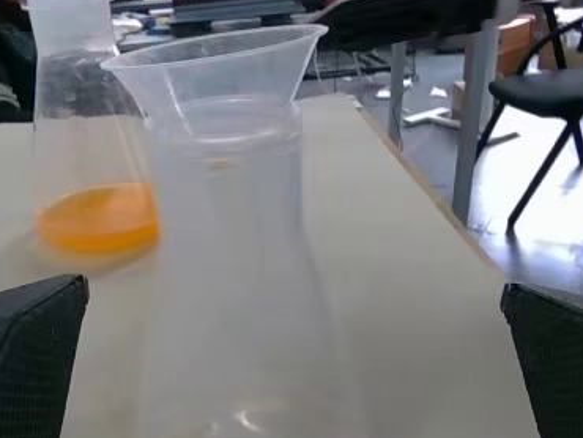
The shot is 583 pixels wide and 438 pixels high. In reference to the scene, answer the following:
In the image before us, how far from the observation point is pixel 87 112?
36.4 centimetres

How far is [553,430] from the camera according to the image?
0.09 m

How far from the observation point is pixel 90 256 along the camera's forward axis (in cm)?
39.9

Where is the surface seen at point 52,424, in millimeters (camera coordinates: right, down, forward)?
(-32, 28, 80)

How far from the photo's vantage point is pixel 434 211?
0.46m

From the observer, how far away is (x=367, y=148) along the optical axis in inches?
22.96

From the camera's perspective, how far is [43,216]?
392 mm

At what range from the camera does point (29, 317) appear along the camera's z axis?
0.07m

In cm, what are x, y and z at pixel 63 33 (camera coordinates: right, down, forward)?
(-12.8, -10.4, 34.9)

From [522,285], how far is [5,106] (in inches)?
36.47

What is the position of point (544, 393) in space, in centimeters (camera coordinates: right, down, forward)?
(3.7, 2.6, 9.1)

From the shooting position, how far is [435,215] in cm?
45.5

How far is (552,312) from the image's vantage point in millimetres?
89
